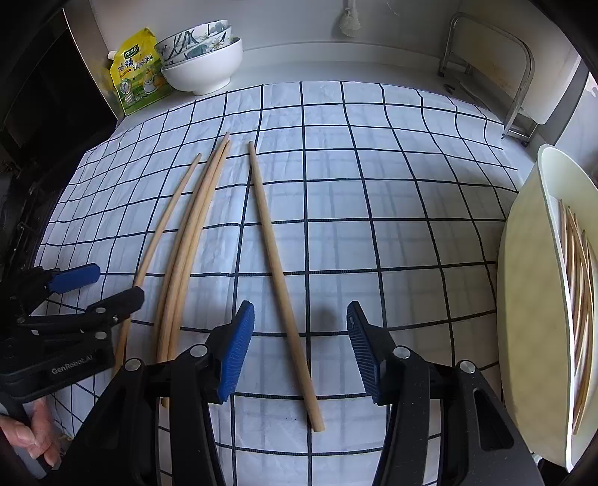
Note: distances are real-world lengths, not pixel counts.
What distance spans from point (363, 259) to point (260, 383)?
10.3 centimetres

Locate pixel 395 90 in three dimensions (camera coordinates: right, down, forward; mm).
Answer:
(112, -193, 200)

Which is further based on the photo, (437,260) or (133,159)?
(133,159)

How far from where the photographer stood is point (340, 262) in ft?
0.488

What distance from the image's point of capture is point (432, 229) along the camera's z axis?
0.153 meters

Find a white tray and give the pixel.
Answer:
[557, 299]

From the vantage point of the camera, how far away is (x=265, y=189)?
179 millimetres

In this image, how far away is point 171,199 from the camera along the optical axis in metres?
0.182

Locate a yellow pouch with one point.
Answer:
(138, 74)

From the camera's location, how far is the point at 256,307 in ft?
0.461

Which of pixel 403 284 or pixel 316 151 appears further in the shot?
pixel 316 151

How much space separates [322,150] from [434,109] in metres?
0.160

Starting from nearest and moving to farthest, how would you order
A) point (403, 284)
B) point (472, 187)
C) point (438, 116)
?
1. point (403, 284)
2. point (472, 187)
3. point (438, 116)

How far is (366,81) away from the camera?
266 mm

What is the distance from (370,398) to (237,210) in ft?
0.527

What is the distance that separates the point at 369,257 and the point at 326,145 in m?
0.116

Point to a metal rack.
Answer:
(530,70)

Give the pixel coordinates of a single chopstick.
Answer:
(278, 273)

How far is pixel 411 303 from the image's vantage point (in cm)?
13.3

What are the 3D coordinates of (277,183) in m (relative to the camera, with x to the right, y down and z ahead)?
(-0.019, -0.058, 0.180)

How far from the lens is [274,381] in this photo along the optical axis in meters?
0.121
